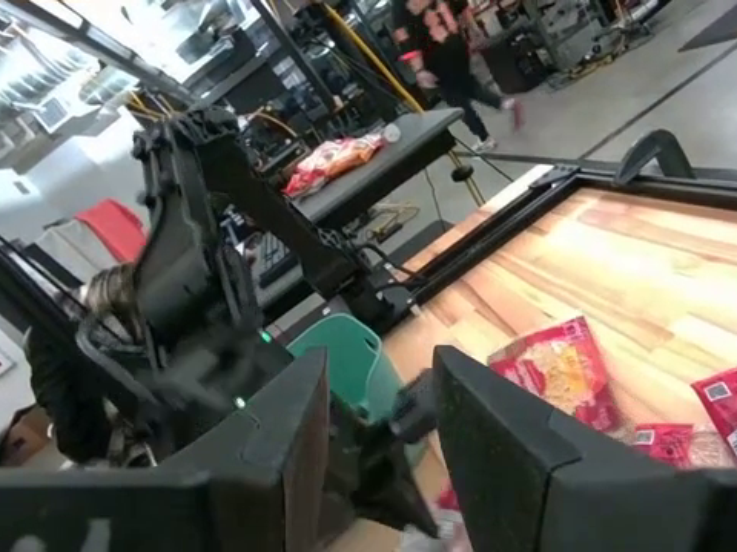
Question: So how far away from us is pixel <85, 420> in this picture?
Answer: 151.9 centimeters

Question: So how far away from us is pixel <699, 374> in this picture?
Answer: 39.6 centimeters

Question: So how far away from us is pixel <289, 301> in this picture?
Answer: 105.8 centimeters

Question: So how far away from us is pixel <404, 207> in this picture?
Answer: 371.0 centimeters

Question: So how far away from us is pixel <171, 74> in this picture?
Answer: 456.5 centimeters

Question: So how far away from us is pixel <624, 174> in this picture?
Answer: 65.9 centimeters

